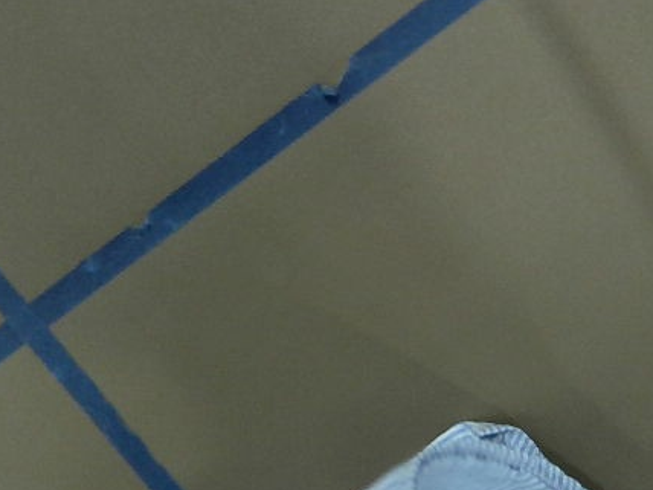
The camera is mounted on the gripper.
I'm trying to tell which is farther from the camera, the point at column 586, row 220 or the point at column 318, row 448. -> the point at column 318, row 448
Estimate how far the point at column 243, row 144 lies from the point at column 318, row 448 in the physical scene. -> around 10.0 cm
How far is the point at column 243, row 144 from me, looking through this camera? -> around 21.1 cm
Give me the depth of the point at column 267, row 234. -> around 21.7 cm
Depth of the point at column 167, row 34 from the viewer? -> around 20.7 cm
Which one is farther, camera-wise: the point at column 157, row 319 or the point at column 585, row 145? -> the point at column 157, row 319
